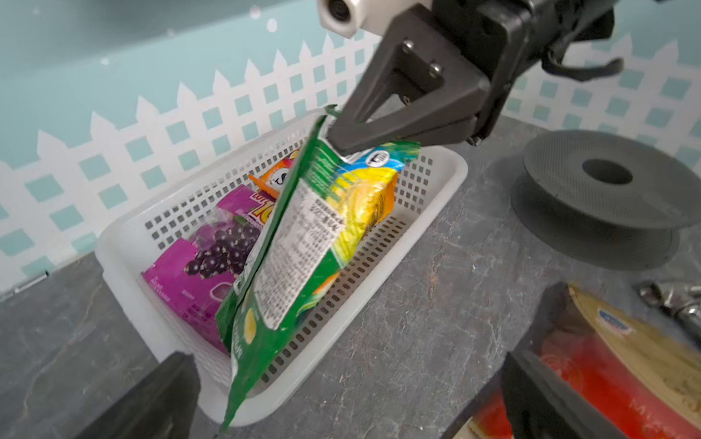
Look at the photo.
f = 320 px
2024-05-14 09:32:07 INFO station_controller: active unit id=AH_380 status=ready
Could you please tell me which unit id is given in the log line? The unit id in the log line is AH_380.
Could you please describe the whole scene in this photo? A dark robotic gripper holds a green and yellow snack bag over a white plastic basket that has a purple package with grapes pictured on it inside. The basket sits on a grey, marbled surface, with a dark grey spool-shaped object and a red and gold package to the right. Behind them is a pale blue-green backdrop with a white picket fence pattern.
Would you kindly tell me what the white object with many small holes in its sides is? It is a white plastic basket.
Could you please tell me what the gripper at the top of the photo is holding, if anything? It is holding a green and yellow snack bag by its top end.
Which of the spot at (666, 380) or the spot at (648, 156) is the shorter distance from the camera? The spot at (666, 380)
